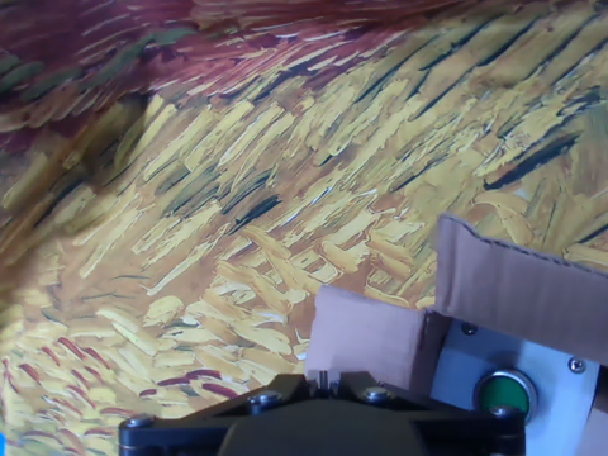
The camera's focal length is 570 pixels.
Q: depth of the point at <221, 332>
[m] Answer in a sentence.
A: The z-distance from the camera to the point at <221, 332> is 0.444m.
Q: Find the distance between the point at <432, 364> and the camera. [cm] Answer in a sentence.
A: The estimated depth of the point at <432, 364> from the camera is 28.6cm.
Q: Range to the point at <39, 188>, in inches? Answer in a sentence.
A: The z-distance from the camera to the point at <39, 188> is 18.7in.
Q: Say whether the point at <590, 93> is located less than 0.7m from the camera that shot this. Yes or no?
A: Yes.
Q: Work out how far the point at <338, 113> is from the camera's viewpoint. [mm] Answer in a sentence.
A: The camera is separated from the point at <338, 113> by 413mm.
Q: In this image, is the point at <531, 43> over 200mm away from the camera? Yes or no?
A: Yes.
